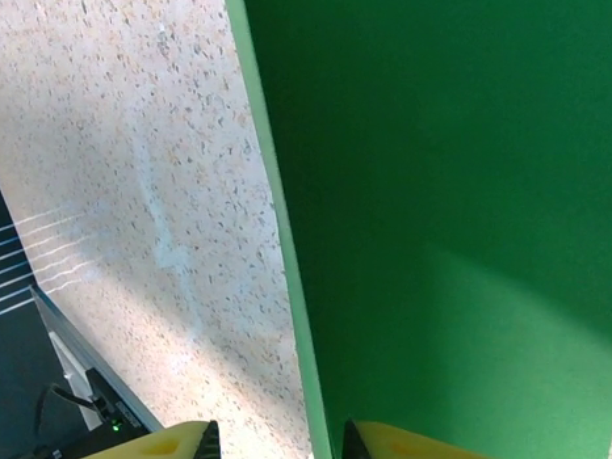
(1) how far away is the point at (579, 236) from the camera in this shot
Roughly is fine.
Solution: ~9 centimetres
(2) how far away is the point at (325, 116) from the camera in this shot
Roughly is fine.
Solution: ~13 centimetres
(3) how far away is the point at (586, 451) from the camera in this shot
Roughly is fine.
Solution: ~11 centimetres
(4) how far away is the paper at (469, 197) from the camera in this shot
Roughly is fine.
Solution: ~10 centimetres
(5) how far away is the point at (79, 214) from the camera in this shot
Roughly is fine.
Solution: ~34 centimetres
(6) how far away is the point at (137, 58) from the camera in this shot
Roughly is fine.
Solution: ~19 centimetres
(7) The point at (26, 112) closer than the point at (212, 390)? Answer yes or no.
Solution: No
